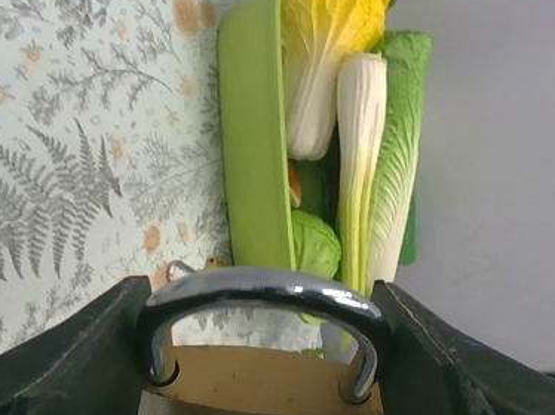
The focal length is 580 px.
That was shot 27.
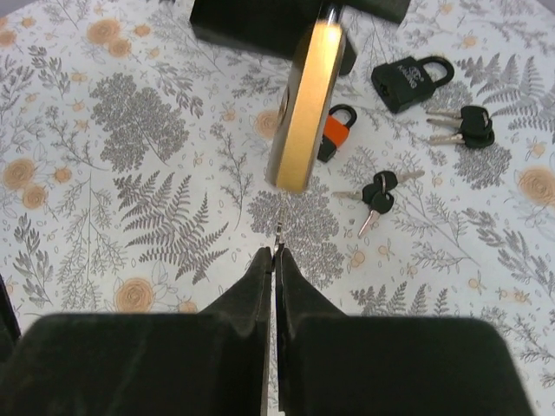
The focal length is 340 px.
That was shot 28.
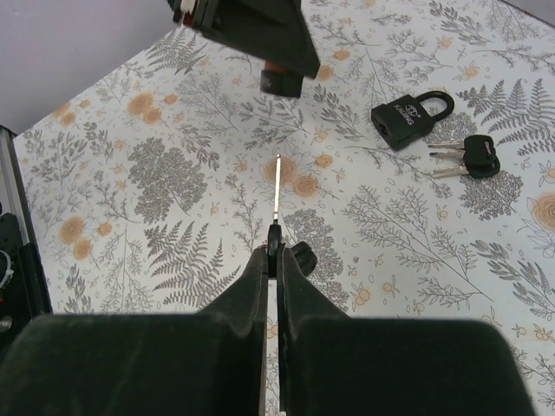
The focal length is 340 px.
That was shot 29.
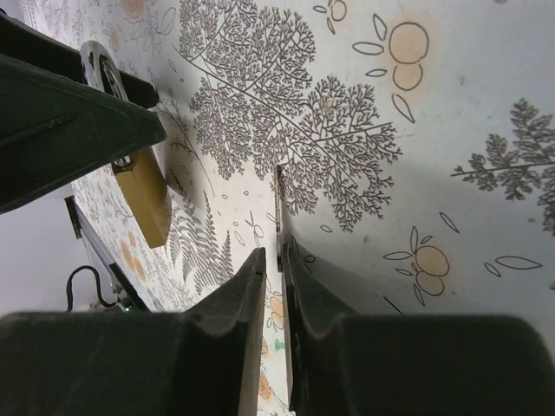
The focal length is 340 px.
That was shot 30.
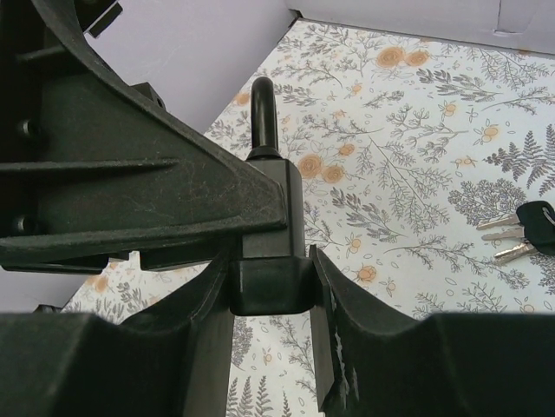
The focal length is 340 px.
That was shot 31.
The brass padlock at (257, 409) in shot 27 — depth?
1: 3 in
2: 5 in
2
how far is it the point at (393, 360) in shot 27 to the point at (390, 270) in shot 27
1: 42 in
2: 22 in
2
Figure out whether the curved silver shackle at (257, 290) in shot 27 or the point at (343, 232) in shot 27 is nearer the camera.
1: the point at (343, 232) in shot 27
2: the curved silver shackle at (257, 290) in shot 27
2
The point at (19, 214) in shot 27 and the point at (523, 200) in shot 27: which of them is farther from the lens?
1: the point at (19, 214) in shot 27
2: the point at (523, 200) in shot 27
2
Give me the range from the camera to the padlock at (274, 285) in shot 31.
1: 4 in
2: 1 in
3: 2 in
1
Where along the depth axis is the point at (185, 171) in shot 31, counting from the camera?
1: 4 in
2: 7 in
1
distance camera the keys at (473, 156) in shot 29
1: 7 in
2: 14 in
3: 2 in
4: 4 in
2
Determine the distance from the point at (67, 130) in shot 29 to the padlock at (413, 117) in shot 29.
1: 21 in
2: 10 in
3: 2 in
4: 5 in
1
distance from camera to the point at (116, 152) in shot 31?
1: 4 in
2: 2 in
1
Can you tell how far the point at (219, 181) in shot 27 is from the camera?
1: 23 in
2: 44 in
1
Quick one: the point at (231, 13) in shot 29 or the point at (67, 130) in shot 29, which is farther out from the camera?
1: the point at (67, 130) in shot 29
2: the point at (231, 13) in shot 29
1
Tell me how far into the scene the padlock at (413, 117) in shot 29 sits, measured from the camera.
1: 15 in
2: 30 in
1
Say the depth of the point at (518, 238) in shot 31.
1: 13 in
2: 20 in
1
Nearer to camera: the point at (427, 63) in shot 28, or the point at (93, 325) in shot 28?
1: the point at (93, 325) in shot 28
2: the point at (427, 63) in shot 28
1
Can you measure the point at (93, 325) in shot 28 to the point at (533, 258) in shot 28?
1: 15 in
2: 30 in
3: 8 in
1
